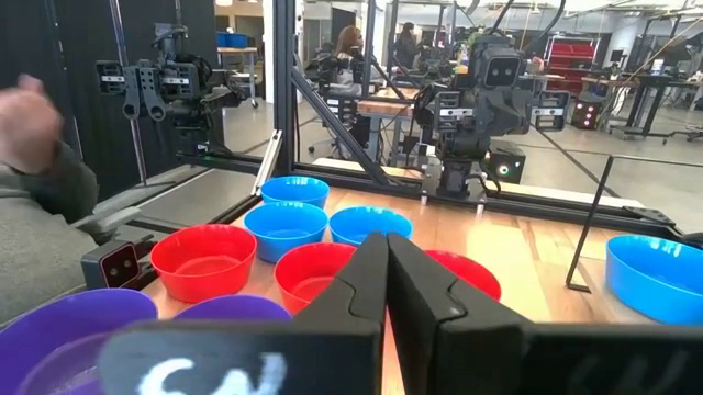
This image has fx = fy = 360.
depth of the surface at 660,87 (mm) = 3535
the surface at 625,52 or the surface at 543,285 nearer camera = surface at 543,285
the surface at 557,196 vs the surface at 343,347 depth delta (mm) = 669
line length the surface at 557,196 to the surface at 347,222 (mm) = 444
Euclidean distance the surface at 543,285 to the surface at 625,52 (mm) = 4281
